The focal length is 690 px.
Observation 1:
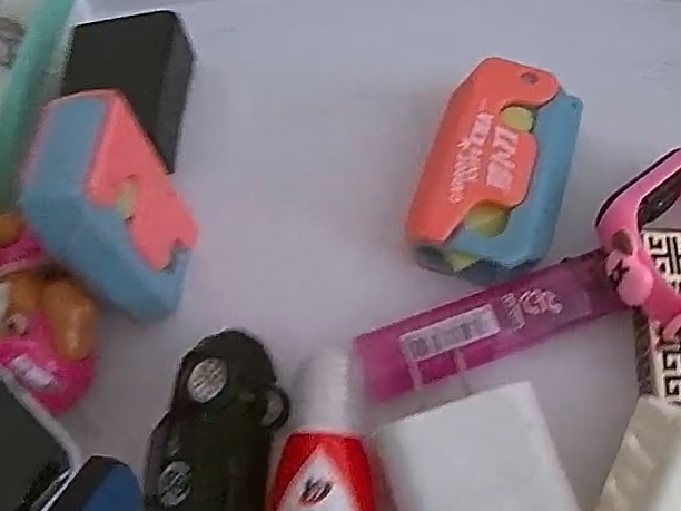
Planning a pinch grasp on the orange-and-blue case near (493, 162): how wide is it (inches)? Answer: about 1.6 inches
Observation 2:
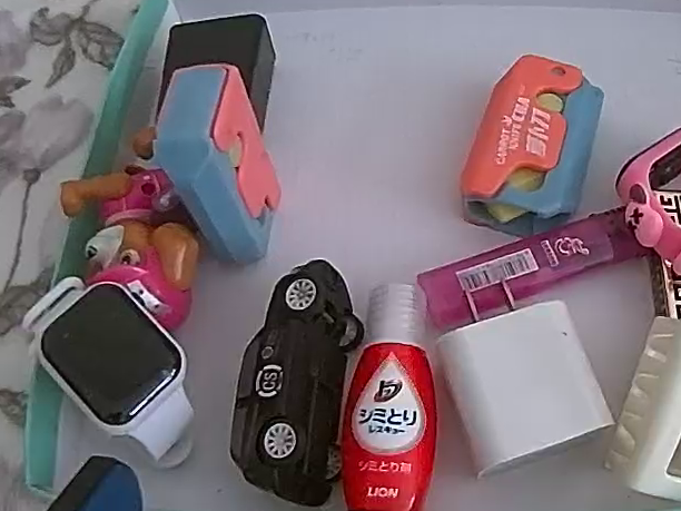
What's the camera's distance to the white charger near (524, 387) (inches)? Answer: about 7.6 inches
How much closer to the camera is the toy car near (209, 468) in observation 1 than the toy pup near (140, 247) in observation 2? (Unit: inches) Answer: 2.2 inches
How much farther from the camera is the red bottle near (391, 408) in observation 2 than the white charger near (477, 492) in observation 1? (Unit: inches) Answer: 1.6 inches
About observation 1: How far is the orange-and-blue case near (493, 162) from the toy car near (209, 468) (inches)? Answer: about 4.5 inches
